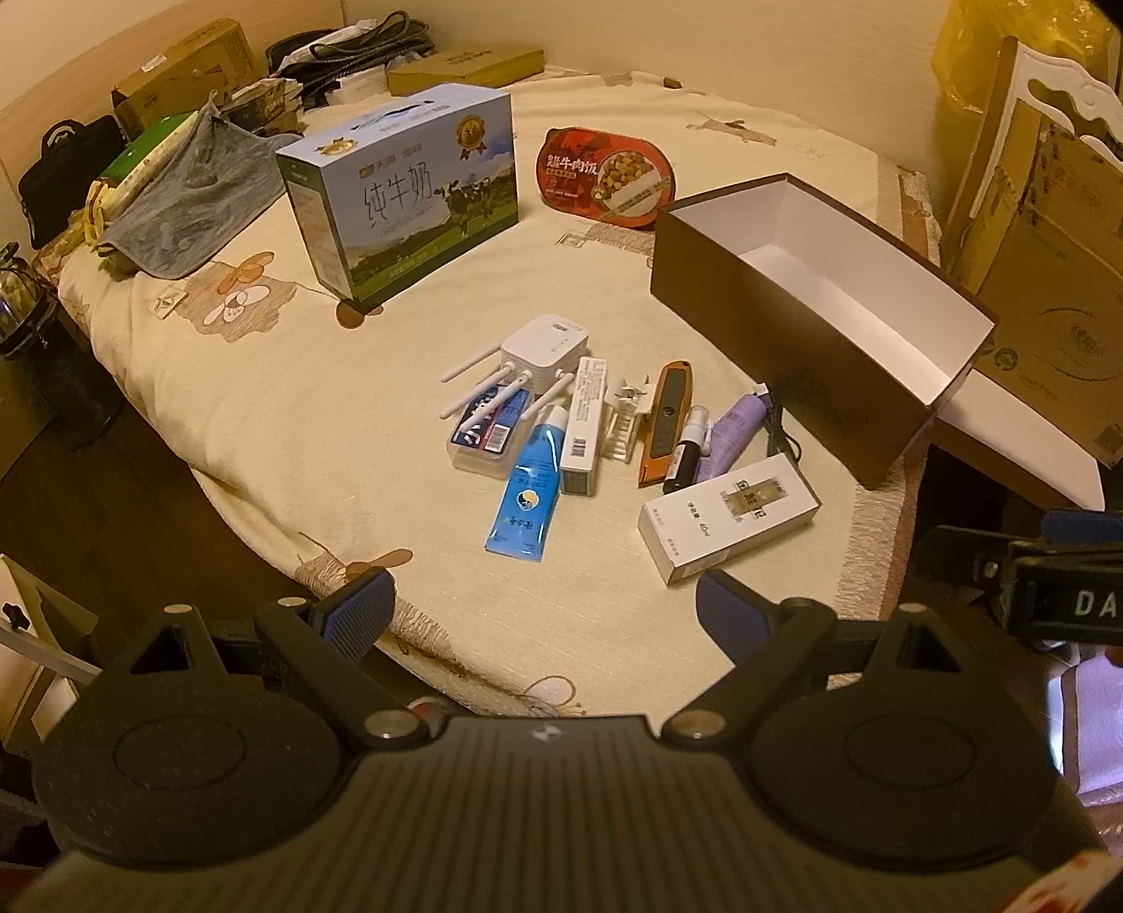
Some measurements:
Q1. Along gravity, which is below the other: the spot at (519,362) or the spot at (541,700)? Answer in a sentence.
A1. It's the spot at (541,700).

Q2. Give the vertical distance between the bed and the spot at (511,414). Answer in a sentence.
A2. Its height is 2.9cm.

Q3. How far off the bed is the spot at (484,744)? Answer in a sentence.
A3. It's 32.2cm up.

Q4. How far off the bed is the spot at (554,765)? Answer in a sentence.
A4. Its height is 32.4cm.

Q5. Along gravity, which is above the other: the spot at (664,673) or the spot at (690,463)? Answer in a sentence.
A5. The spot at (690,463) is higher.

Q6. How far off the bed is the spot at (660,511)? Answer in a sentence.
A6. Its height is 3.6cm.

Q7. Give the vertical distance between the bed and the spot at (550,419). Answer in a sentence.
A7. It's 2.4cm up.

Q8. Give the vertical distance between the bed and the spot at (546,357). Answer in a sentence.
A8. It's 4.1cm up.

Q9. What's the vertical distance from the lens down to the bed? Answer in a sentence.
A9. It's 39.0cm up.

